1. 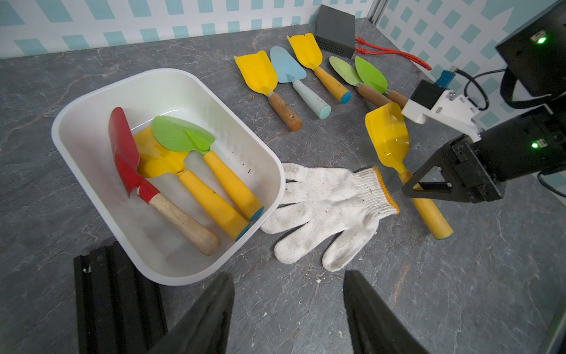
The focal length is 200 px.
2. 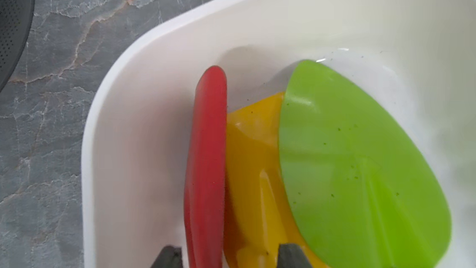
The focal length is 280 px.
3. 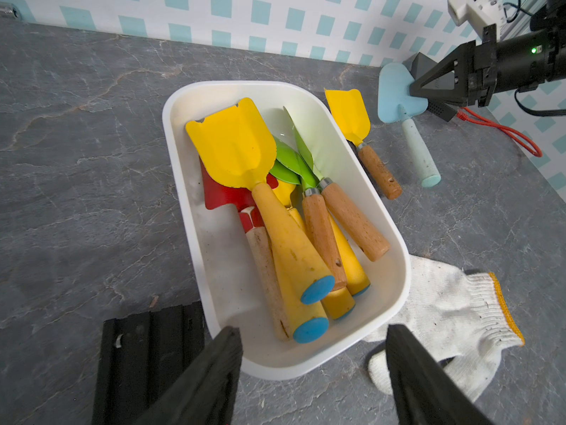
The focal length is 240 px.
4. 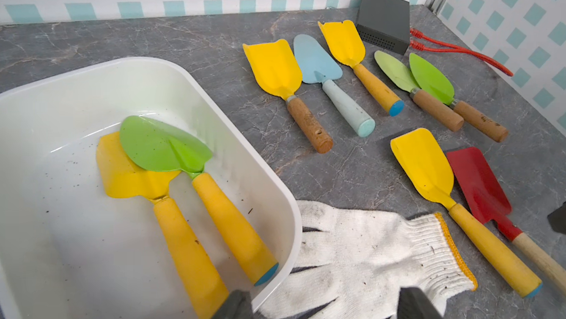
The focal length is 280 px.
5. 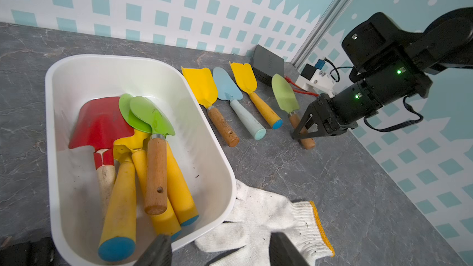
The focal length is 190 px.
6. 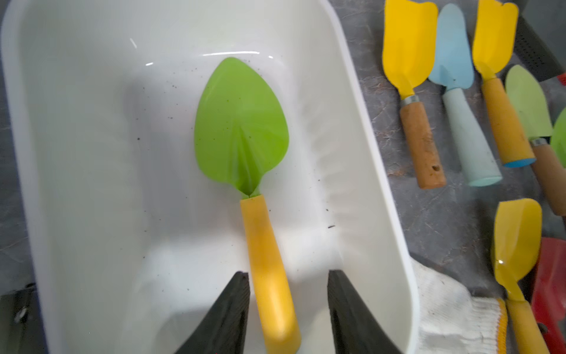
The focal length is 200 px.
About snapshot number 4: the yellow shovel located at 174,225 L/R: Left
